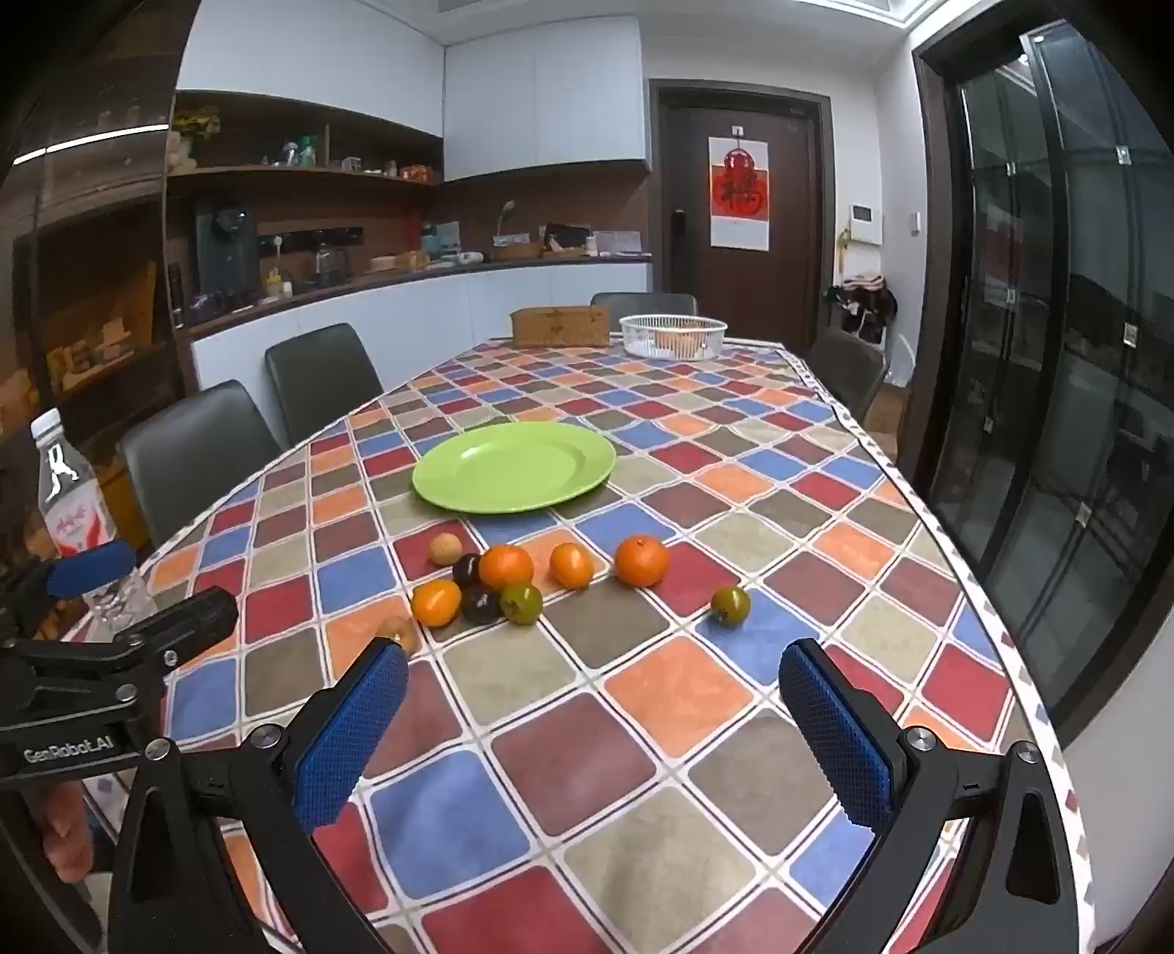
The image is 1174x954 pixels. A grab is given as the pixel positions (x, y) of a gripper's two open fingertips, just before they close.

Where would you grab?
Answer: [[604, 554], [681, 591]]

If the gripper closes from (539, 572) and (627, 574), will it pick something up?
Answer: No

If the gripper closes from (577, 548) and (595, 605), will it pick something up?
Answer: Yes

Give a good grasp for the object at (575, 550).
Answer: [[548, 600], [599, 557]]

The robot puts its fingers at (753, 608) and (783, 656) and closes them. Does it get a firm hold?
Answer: No

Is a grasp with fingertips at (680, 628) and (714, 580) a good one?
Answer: No

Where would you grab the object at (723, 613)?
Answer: [[695, 608], [762, 622]]

